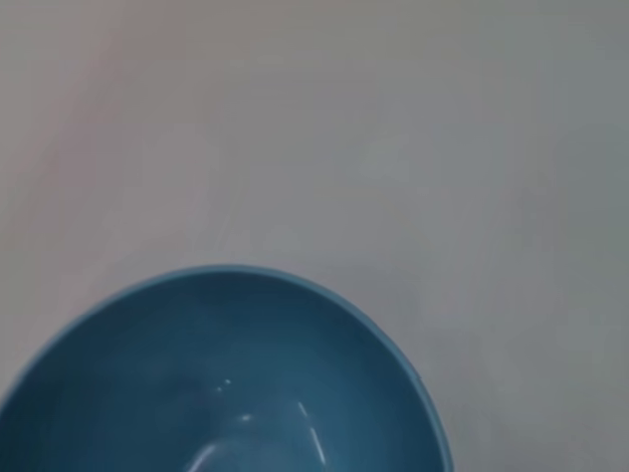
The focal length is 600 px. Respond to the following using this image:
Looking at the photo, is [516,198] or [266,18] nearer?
[516,198]

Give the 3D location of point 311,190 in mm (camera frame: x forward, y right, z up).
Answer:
(295, -2, 22)

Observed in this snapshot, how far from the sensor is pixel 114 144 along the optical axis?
1.068 feet

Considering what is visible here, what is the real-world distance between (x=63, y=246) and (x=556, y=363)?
23.0 centimetres

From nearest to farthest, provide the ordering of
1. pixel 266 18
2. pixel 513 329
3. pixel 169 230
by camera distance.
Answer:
pixel 513 329 → pixel 169 230 → pixel 266 18

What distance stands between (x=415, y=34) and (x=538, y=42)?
6.6 cm

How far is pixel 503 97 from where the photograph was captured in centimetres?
31.0

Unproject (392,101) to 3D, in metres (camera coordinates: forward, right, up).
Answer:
(0.318, 0.041, 0.071)

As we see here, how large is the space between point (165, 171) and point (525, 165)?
7.05 inches

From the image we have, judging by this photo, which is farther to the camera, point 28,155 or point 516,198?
point 28,155

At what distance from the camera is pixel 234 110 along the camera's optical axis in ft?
1.07

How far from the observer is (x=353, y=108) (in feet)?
1.04

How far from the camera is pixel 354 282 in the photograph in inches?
10.53

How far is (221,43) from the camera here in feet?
1.17

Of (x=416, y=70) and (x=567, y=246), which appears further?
(x=416, y=70)

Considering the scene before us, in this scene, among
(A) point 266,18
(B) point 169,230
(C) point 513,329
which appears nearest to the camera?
(C) point 513,329

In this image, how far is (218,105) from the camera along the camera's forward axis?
331 mm

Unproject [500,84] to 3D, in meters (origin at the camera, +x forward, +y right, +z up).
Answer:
(0.315, 0.097, 0.079)

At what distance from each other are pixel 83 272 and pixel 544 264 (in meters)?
0.21

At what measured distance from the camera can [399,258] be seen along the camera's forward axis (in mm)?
271

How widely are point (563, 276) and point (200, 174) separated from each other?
0.18 metres

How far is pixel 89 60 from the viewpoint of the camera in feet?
1.19

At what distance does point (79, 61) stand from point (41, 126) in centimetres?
5.1
